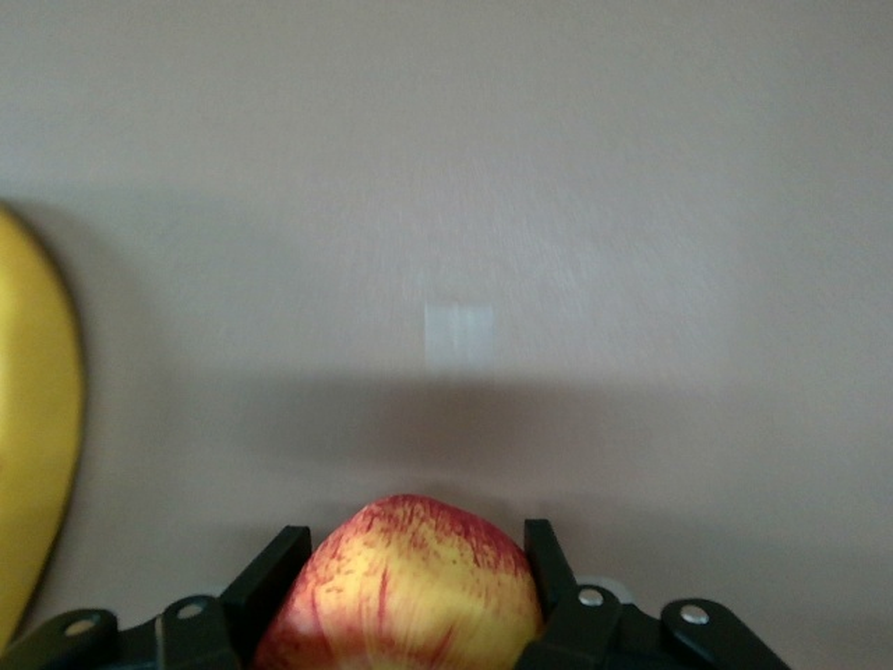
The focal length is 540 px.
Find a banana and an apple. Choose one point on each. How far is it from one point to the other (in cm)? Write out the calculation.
Banana: pixel (42, 362), depth ≈ 17.8 cm
Apple: pixel (416, 585), depth ≈ 11.6 cm
Difference in the image plane ≈ 13.6 cm
Depth difference = 17.8 − 11.6 = 6.2 cm
Total distance = √(difference in the image plane² + depth difference²) = √(13.6² + 6.2²) = 14.9 cm
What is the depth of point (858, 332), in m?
0.18
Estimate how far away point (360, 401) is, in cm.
19.1
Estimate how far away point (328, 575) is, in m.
0.12
